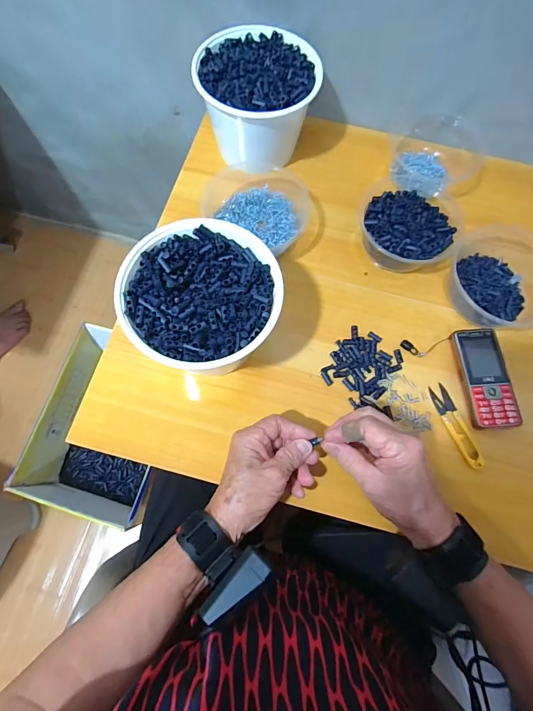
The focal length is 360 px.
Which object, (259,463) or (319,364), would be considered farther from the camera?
(319,364)

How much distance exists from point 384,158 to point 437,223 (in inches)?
6.55

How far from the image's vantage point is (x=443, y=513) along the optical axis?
336mm

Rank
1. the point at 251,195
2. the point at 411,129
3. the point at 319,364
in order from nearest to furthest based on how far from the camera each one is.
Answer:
the point at 319,364 → the point at 251,195 → the point at 411,129

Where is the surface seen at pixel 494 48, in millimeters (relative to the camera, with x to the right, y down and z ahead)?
(293, -394, 480)

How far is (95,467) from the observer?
84.3cm

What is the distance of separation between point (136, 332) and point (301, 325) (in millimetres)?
221

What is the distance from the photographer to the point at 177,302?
37.9 centimetres

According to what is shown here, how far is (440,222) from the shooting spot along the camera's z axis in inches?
19.50

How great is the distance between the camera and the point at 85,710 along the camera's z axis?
263 mm

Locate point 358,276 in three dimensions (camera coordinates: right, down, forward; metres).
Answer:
(0.129, -0.111, 0.518)

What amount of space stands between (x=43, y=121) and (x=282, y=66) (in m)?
0.586

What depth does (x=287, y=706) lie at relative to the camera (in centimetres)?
25.5

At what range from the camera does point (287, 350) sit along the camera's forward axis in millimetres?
477

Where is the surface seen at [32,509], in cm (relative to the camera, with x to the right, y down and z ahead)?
(-54.8, 36.3, 83.1)

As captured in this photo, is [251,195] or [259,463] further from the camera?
[251,195]

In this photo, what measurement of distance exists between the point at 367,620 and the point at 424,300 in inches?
15.82

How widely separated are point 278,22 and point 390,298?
0.411m

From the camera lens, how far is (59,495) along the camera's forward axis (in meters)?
0.798

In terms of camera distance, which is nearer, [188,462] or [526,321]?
[188,462]

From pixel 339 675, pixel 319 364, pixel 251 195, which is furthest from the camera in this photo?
pixel 251 195

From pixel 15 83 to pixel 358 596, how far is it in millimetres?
1051

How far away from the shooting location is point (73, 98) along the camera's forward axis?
2.314ft
